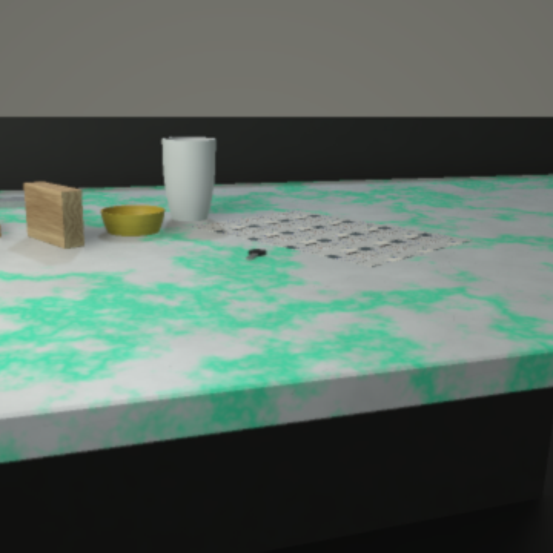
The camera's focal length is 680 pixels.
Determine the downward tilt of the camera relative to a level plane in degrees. 15 degrees.
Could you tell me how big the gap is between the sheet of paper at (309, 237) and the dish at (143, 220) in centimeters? 4.3 centimeters.
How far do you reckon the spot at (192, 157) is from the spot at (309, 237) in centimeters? 19.8 centimeters.
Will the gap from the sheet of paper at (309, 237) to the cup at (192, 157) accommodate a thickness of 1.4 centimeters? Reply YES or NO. YES.
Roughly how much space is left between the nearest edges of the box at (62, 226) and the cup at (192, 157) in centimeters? 17.2 centimeters.
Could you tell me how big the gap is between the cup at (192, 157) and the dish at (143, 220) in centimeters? 4.6 centimeters.
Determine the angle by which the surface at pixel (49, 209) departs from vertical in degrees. 0 degrees.
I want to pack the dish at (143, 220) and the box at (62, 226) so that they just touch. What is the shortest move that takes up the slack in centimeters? 5.3 centimeters.
